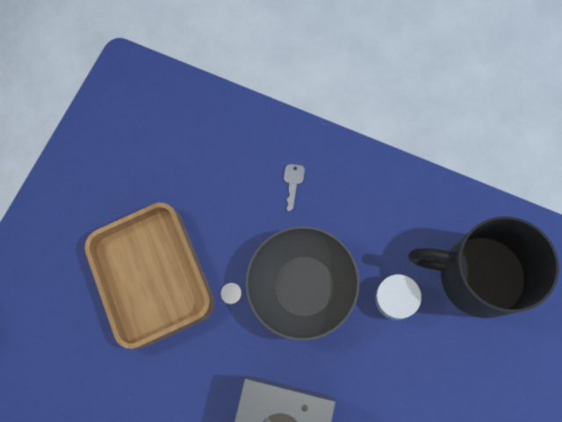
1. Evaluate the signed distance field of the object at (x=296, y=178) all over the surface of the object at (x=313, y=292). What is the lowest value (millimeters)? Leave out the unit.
35
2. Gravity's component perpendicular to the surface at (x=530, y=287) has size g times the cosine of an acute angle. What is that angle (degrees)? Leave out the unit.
90
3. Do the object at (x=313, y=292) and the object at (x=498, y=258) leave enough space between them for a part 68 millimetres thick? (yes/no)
no
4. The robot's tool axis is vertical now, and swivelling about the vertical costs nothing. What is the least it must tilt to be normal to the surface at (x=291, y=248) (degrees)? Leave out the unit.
48
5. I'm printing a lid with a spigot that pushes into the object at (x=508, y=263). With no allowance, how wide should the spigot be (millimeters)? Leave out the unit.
74
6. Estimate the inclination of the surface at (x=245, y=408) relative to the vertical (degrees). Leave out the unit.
90
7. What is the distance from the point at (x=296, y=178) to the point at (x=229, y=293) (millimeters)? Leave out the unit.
134
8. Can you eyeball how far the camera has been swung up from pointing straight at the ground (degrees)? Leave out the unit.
16
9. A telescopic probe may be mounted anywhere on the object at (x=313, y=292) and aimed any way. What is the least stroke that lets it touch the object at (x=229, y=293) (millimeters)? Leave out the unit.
23
